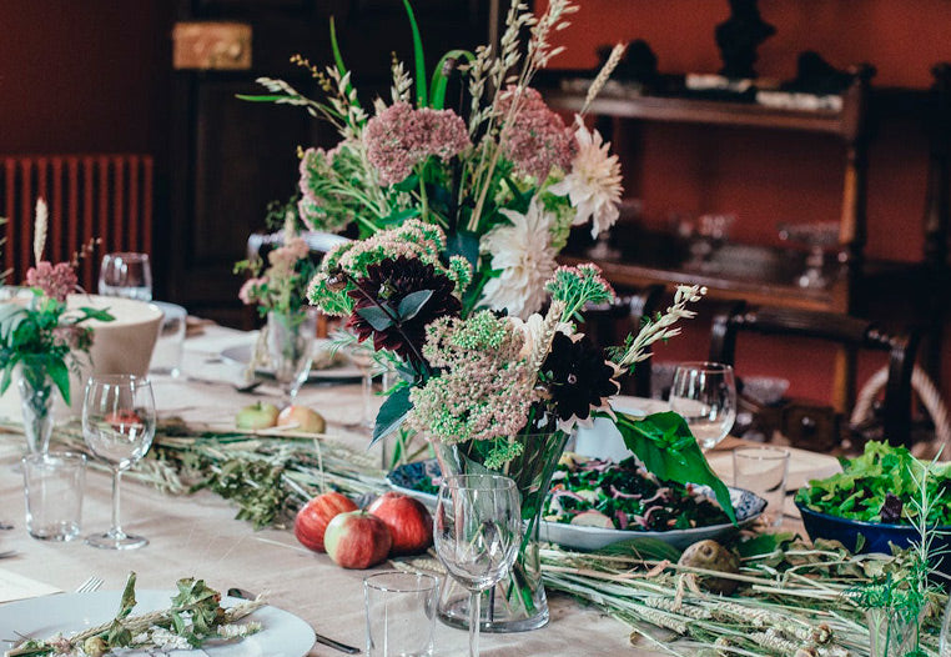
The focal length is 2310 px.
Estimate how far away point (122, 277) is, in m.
3.48
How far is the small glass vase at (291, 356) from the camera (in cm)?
325.0
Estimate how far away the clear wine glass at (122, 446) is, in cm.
261.0
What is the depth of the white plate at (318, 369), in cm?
353.6
